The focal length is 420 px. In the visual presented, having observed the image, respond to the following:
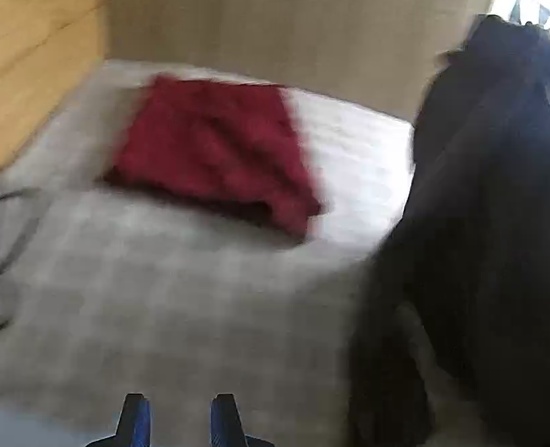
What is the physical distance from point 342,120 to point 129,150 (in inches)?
12.12

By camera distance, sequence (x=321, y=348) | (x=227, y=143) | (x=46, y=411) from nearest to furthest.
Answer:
(x=46, y=411) < (x=321, y=348) < (x=227, y=143)

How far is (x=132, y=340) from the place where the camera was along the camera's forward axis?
10.75 inches

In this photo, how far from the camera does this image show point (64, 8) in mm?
438

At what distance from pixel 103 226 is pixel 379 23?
49.9cm

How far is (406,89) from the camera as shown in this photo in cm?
62.5

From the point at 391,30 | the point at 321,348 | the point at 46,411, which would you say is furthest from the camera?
the point at 391,30

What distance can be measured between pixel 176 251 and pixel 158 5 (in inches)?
16.52

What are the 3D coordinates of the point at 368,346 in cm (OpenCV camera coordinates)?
(7.7, 9.4, 31.7)

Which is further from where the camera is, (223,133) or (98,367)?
(223,133)

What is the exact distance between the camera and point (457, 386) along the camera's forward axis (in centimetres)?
31.0

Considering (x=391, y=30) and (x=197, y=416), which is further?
(x=391, y=30)

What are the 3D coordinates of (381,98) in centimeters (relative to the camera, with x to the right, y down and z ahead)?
(17.7, -20.2, 63.6)

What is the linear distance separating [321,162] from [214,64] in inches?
10.06

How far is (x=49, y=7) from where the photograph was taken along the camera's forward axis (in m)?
0.405

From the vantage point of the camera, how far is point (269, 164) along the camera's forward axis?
0.416 meters

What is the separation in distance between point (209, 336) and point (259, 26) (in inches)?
18.70

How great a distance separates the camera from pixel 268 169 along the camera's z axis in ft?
1.350

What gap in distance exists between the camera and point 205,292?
1.031 feet

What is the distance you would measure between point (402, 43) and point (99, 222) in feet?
1.693

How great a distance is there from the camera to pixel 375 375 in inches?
11.78

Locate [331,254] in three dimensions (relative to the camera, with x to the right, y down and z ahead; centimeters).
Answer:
(5.2, 2.7, 37.7)

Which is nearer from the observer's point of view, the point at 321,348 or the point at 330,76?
the point at 321,348
